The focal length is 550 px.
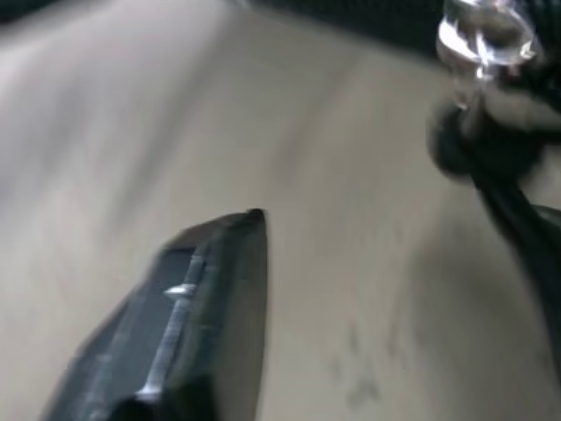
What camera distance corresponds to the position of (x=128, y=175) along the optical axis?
184 millimetres

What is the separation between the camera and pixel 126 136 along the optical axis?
0.192 metres

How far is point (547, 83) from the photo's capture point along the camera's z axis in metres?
0.066

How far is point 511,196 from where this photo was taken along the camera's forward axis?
0.263ft

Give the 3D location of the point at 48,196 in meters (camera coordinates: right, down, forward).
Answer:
(-0.082, -0.005, 0.203)

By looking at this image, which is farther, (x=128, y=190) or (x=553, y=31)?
(x=128, y=190)

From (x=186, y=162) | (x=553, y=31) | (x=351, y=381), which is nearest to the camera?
(x=553, y=31)

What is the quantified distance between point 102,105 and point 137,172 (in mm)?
39

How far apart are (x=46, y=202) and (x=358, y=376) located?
13.5 cm

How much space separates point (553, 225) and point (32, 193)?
0.187m

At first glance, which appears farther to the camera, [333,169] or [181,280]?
[333,169]

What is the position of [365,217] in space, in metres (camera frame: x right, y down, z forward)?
(0.020, 0.002, 0.131)

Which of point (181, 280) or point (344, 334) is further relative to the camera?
point (344, 334)

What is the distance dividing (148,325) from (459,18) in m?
0.053

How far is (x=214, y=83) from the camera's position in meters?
0.176

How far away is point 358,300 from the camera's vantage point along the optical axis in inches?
4.98

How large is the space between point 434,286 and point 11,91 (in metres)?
0.201

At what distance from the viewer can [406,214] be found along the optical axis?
0.125m

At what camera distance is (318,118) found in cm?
14.8

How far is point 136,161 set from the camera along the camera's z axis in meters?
0.185

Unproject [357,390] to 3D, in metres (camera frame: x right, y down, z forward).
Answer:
(0.017, 0.039, 0.120)

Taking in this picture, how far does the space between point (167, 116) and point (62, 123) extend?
5.4cm

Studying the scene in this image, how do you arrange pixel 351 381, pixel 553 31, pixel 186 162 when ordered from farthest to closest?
pixel 186 162
pixel 351 381
pixel 553 31
